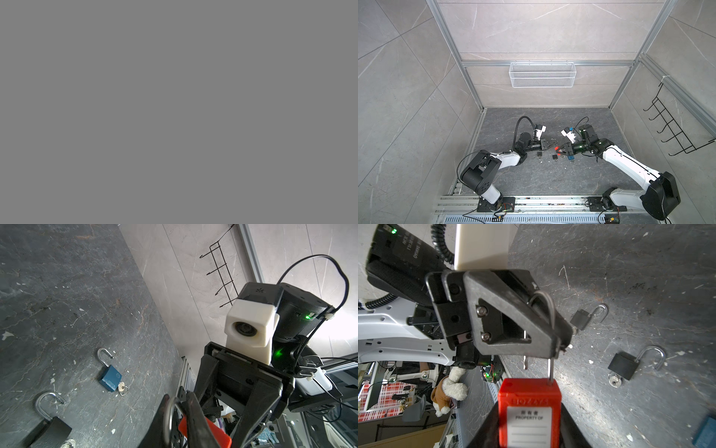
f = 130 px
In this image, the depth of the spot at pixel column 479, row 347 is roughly 114 millimeters.
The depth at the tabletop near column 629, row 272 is 216 millimeters.
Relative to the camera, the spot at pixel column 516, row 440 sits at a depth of 73 millimeters.
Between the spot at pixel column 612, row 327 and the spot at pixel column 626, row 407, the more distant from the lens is the spot at pixel column 612, row 327.
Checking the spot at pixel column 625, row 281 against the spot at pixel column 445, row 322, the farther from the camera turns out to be the spot at pixel column 625, row 281.
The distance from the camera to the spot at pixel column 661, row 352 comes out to 171 millimeters.
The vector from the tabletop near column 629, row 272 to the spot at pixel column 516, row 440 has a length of 280 millimeters.
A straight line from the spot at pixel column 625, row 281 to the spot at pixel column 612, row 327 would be 77 millimeters long.
